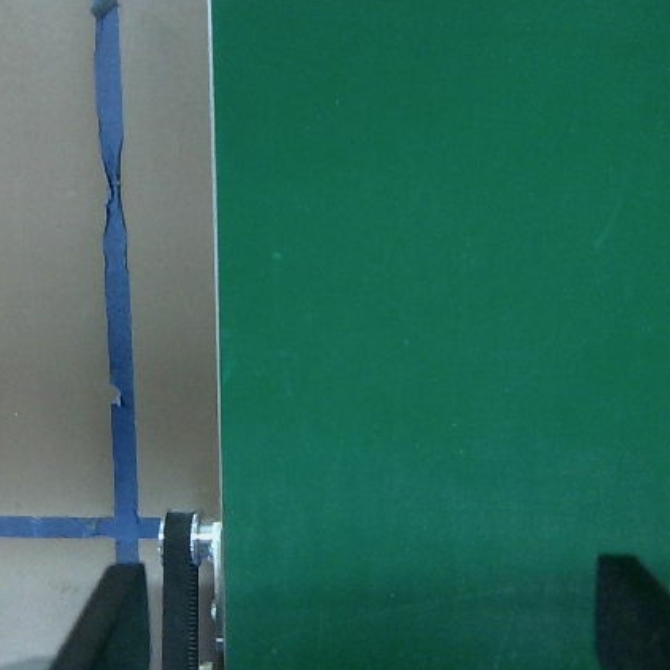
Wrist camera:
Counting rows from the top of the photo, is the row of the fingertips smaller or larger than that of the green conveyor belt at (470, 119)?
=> larger
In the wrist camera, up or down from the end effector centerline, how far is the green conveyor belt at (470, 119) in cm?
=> up 10.6 cm
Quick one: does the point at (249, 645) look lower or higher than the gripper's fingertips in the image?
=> lower
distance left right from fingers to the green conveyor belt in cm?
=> right 3.4 cm
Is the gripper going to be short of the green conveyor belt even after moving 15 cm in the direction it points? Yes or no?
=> no
